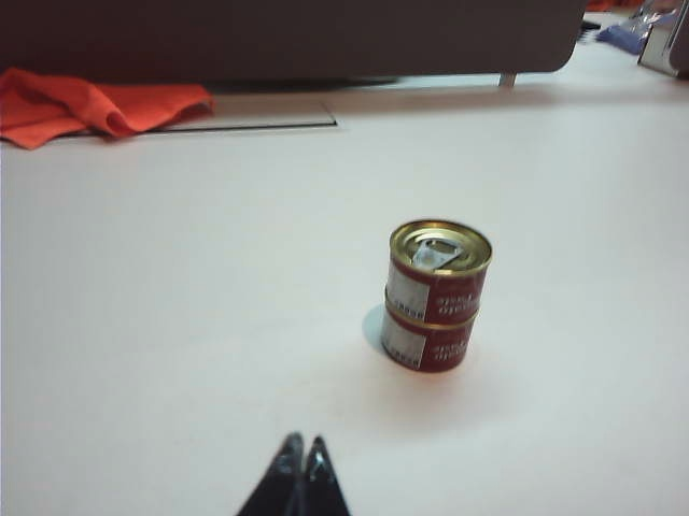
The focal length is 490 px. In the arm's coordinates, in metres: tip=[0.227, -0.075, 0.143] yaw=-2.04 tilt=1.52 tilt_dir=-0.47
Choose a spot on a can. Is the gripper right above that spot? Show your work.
Can: at (438, 257)
Going straight down, the gripper lands: below the picture
Offset right in the picture: about 0.052 m
Offset up in the picture: about 0.151 m
Picture right, in the arm's axes = (cos(yaw), sin(yaw)) = (cos(-2.04), sin(-2.04)) = (-0.452, -0.892)
Picture up, in the arm's axes = (-sin(yaw), cos(yaw)) = (0.892, -0.452)
Move = offset right * picture right + offset up * picture up = 0.052 * (-0.452, -0.892) + 0.151 * (0.892, -0.452) = (0.111, -0.115) m
Goal = tip + move = (0.227, -0.075) + (0.111, -0.115) = (0.338, -0.190) m
Length of the move = sqrt(0.111^2 + (-0.115)^2) = 0.160 m
Lined up (within 0.02 m)? 0.160 >= 0.02, so no
